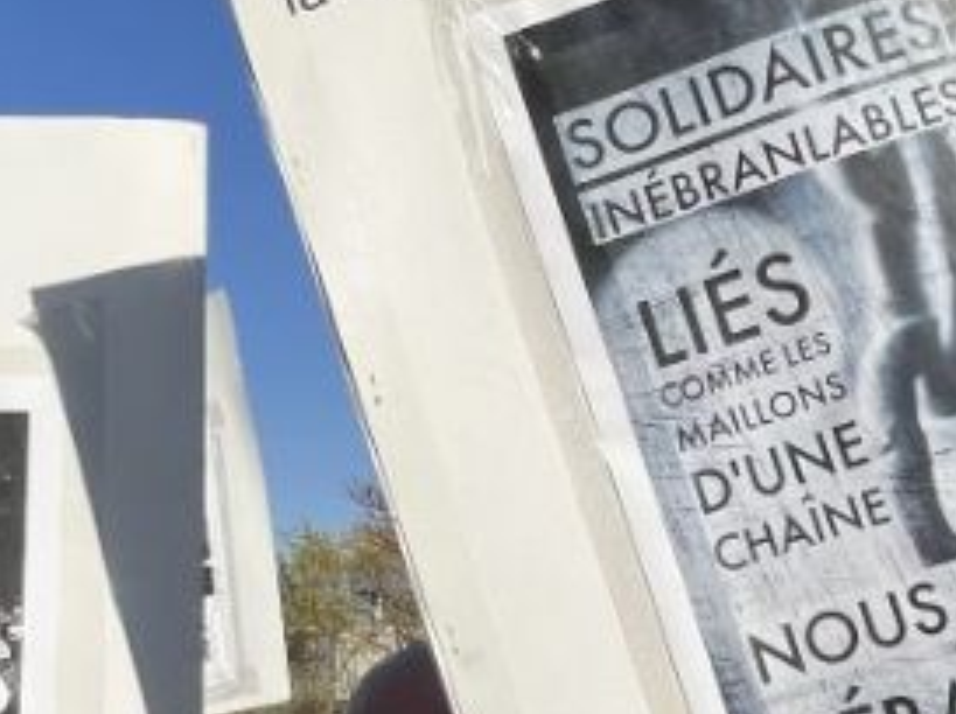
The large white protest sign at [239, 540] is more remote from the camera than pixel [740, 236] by 1.61m.
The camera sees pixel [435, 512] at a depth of 1.48m.
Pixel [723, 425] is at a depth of 1.47m.
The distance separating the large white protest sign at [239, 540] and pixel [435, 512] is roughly 1.64m.
